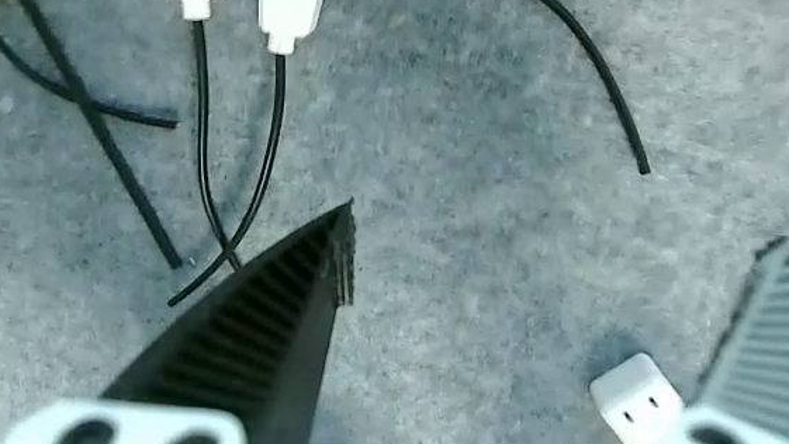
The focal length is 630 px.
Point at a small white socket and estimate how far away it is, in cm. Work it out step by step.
Pixel: (636, 406)
Edges: (609, 425), (669, 380)
Span in pixels = sqrt((669 - 609)**2 + (425 - 380)**2) = 75 px
Real span ~ 2.8 cm
Depth = focal length * real span / span in pixels = 630 * 2.8 / 75 = 23.5 cm
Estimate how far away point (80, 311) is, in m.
0.25
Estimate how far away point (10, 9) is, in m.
0.23
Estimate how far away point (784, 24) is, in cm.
21.1
